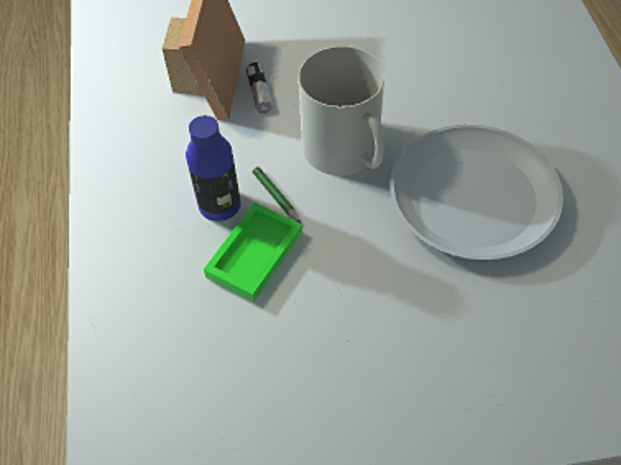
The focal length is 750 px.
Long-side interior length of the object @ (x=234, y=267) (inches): 3.3
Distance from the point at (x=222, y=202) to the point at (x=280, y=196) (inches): 2.7
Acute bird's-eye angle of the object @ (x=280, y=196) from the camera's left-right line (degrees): 56
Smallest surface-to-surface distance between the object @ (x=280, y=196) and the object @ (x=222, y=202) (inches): 1.1
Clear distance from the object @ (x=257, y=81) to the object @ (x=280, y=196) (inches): 3.5
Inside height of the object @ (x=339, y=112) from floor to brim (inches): 4.2
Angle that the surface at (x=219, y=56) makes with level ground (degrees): 76
